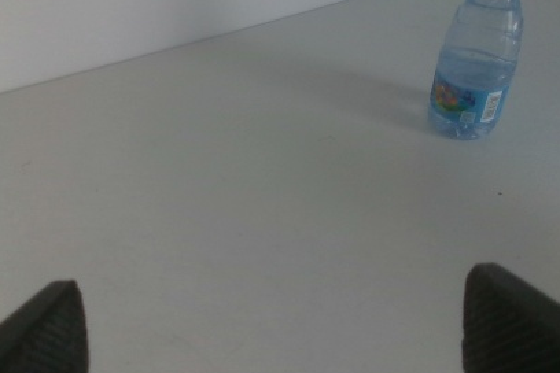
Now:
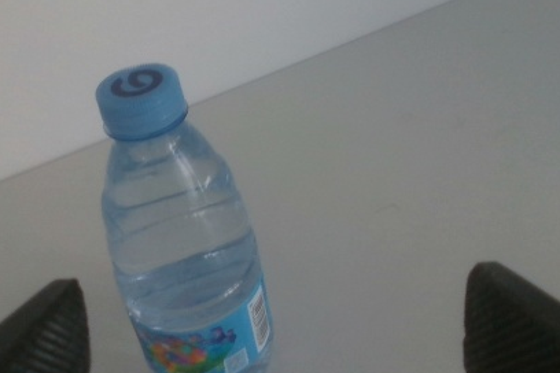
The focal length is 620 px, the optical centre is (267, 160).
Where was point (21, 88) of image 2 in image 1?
[59, 14]
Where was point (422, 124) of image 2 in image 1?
[358, 77]
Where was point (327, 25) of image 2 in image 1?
out of view
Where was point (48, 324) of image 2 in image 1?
on the gripper
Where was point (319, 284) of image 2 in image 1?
[272, 183]
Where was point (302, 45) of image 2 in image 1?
[276, 0]
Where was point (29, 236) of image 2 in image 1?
[62, 128]
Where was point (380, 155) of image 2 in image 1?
[325, 98]
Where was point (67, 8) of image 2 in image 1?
out of view
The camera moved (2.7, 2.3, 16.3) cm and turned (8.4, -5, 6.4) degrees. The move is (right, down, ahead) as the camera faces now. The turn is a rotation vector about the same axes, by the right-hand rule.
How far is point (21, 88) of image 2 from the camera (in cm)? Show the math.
Same point in image 1: (59, 14)
Lens distortion: small
With the camera's turn undone = (59, 14) rotated by (-8.4, 5, -6.4) degrees = (112, 130)
Shift in x = 112 - 21 = 91 px
Pixels from centre = 112 - 267 = -155 px
Depth = (focal length · move right - pixels from centre · move ahead) / shift = (620 · 2.7 - (-155) · 16.3) / 91 = (1674 - (-2526.5)) / 91 = 4200.5 / 91 = 46.2 cm
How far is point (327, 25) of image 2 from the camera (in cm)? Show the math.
Same point in image 1: out of view, so can't triangulate
Estimated depth ≈ 55.8 cm
